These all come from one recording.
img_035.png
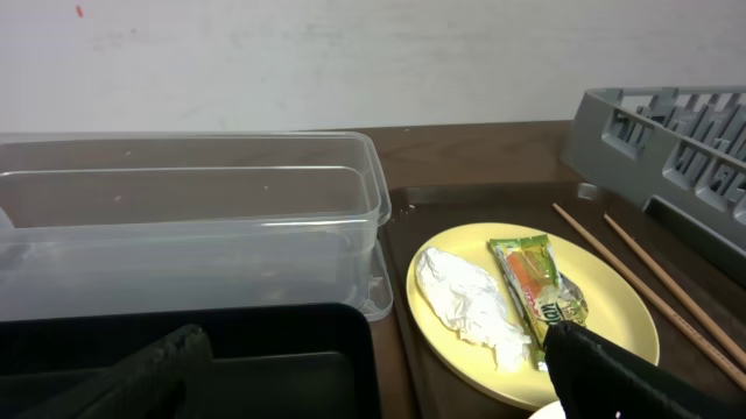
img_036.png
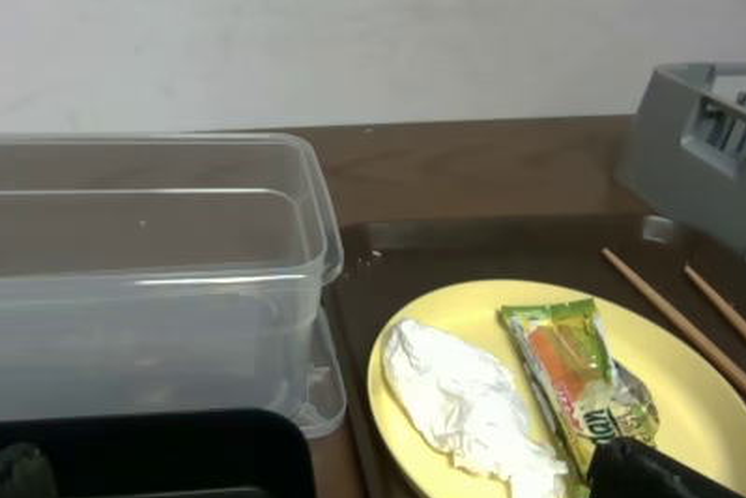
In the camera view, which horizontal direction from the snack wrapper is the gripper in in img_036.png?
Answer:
left
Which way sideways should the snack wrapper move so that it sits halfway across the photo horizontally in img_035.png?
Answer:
left
